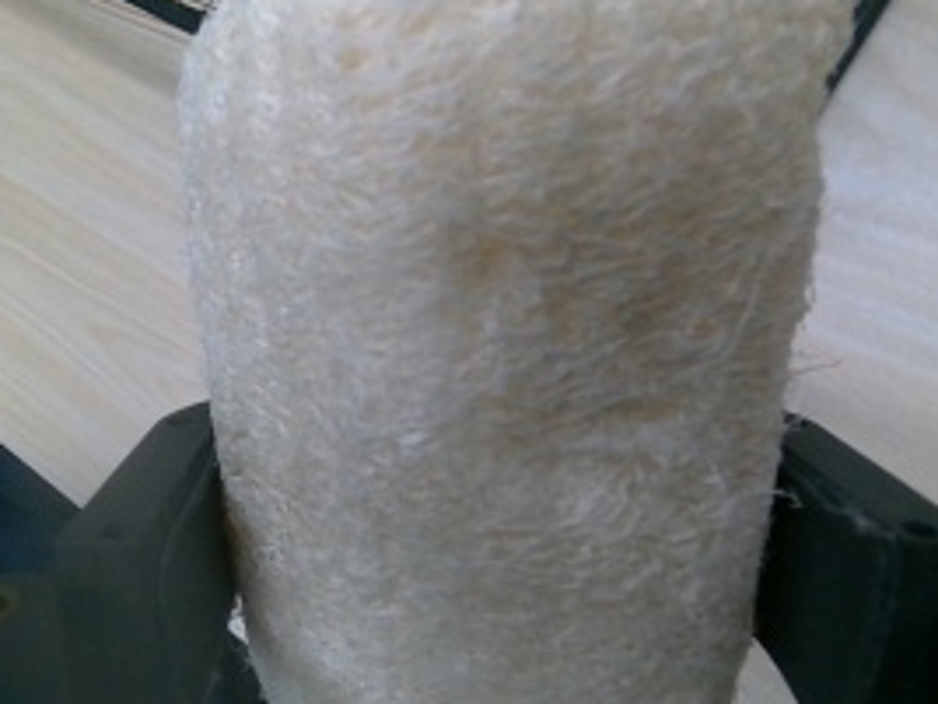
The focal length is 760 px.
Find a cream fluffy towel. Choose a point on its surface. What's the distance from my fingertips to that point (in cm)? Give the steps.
Where the fingertips would meet: pixel (468, 446), depth ≈ 11.2 cm
Cream fluffy towel: pixel (505, 180), depth ≈ 5.4 cm
Forward = object depth − fingertip depth = 5.4 − 11.2 = -5.8 cm
Right of the fingertips ≈ -0.2 cm
Down from the fingertips ≈ -2.2 cm
Straight-line distance = √(forward² + right² + down²) = √((-5.8)² + (-0.2)² + (-2.2)²) = 6.2 cm
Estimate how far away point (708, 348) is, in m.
0.06
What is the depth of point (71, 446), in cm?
32.4
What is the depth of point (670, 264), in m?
0.06
